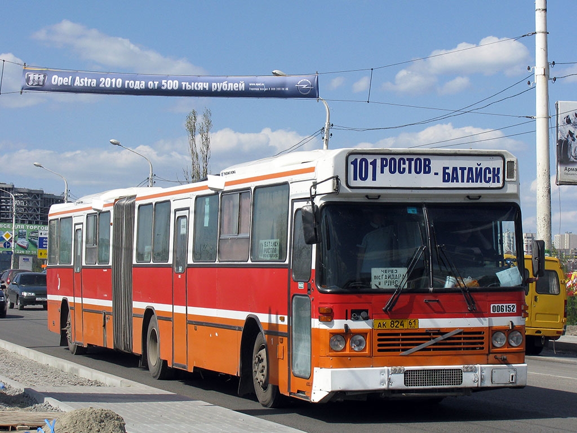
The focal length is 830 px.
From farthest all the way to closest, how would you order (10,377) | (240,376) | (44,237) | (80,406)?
1. (44,237)
2. (10,377)
3. (240,376)
4. (80,406)

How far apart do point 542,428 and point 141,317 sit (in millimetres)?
8225

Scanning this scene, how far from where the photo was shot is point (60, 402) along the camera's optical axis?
9336mm

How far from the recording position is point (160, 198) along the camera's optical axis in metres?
14.6

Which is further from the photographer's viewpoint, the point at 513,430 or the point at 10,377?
the point at 10,377

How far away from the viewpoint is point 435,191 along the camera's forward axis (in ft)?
31.0

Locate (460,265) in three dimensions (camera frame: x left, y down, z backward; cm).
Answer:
(-194, 55, -934)

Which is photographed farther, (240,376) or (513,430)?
(240,376)

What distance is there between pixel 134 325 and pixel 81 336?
348 cm

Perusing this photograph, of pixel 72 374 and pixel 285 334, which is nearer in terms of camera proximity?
pixel 285 334

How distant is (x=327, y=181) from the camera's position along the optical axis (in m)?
9.18

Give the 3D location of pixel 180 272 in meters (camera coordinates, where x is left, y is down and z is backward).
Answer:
(1.75, 0.90, -13.39)

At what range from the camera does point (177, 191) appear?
13781 millimetres

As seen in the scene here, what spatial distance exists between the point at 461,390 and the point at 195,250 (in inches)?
201

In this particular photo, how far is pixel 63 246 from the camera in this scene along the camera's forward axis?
20.1m

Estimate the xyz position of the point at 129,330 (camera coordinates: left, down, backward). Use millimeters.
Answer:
(3018, 2163, -15734)

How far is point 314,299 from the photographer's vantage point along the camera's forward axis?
9188mm

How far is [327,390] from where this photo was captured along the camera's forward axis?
884 centimetres

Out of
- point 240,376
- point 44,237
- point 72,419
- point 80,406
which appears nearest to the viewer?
point 72,419

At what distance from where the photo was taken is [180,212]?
44.7 feet

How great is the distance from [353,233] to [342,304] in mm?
794

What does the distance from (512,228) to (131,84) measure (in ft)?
52.3

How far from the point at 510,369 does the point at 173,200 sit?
6724 millimetres
